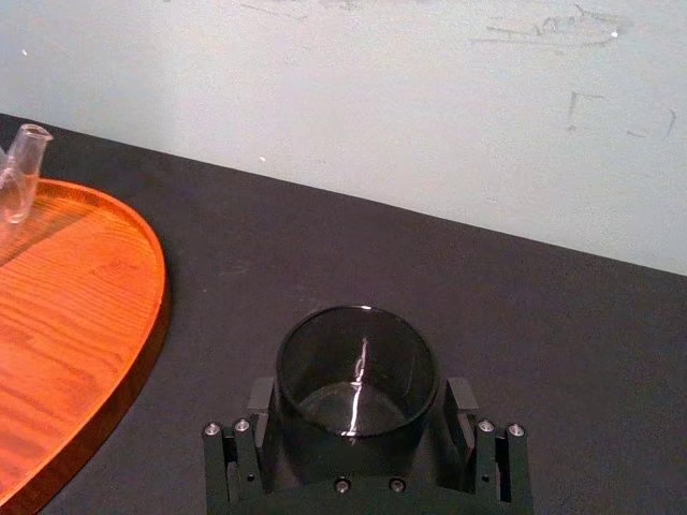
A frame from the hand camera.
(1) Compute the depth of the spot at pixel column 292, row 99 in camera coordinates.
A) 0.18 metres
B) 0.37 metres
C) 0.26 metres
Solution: B
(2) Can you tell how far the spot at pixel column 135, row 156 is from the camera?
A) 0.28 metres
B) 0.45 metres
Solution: B
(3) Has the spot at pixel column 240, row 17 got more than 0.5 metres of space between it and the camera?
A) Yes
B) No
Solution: B
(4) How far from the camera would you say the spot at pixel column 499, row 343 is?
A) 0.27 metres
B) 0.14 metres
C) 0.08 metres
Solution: A
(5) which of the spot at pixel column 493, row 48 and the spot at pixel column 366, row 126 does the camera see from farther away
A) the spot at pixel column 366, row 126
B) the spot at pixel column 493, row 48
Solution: A
